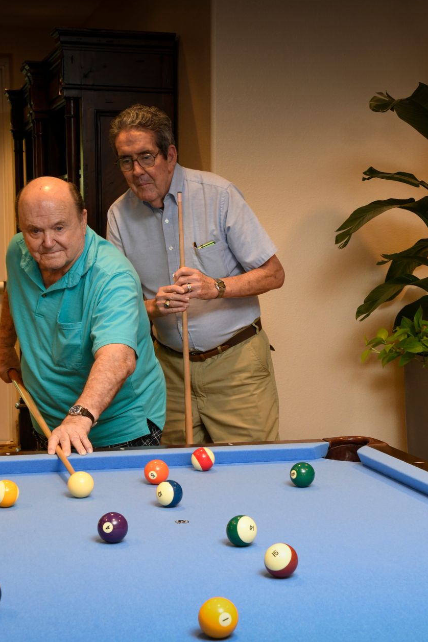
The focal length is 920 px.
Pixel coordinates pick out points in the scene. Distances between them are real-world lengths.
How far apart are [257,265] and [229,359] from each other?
13.1 inches

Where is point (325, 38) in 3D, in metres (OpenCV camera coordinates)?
(0.42, -1.07, 3.55)

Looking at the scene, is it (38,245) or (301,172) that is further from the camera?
(301,172)

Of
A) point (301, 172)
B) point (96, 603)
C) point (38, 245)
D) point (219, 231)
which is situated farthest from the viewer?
point (301, 172)

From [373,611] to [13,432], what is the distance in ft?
16.3

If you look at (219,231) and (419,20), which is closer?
(219,231)

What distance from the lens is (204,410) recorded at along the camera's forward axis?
10.1 feet

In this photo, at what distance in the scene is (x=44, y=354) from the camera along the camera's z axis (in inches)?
95.1

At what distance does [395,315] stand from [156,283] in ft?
3.78

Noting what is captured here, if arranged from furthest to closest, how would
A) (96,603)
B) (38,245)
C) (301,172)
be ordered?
(301,172) > (38,245) > (96,603)

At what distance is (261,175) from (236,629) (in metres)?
2.62

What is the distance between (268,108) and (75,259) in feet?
4.72

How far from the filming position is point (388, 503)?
64.2 inches

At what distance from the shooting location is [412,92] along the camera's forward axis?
3596 millimetres

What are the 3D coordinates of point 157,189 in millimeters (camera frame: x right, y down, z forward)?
(-174, -406, 2863)

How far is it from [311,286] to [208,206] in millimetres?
780

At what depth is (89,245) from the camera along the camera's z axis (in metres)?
2.34

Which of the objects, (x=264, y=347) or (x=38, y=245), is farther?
(x=264, y=347)

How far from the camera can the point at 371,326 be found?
3.67 metres

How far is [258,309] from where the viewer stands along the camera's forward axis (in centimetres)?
311

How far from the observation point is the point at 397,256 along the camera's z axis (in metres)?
3.29

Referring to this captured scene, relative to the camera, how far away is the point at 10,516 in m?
1.56

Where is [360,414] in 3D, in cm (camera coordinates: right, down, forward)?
(59, 38, 366)
